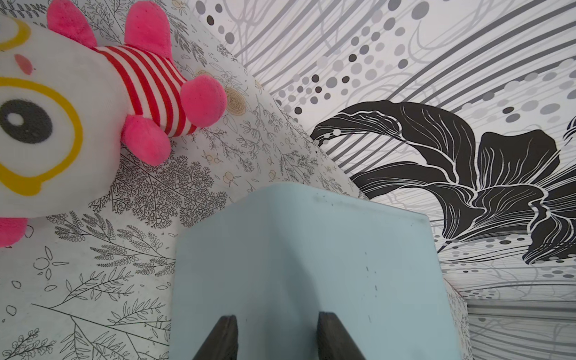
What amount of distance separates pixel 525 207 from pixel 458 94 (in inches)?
9.98

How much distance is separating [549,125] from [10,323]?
564mm

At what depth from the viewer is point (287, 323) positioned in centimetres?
9.4

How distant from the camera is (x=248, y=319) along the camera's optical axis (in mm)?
107

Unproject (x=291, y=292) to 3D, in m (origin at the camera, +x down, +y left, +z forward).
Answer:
(0.045, -0.001, 0.098)

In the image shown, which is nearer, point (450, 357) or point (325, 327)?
point (325, 327)

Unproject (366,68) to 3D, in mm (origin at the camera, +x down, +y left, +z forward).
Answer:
(-138, -103, 325)

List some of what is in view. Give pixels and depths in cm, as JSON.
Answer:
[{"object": "plush toy", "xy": [8, 107], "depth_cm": 11.5}]

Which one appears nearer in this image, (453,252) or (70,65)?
(70,65)

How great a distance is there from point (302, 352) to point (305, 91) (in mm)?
335

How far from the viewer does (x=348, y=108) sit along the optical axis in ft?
1.21

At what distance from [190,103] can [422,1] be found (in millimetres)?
261

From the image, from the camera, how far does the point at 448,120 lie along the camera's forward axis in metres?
0.35

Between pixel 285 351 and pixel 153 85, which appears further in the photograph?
pixel 153 85

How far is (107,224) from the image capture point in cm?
18.9

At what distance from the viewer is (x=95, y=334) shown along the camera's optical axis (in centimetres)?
16.4

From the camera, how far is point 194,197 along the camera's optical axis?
24.6 cm

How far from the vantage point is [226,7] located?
1.020ft
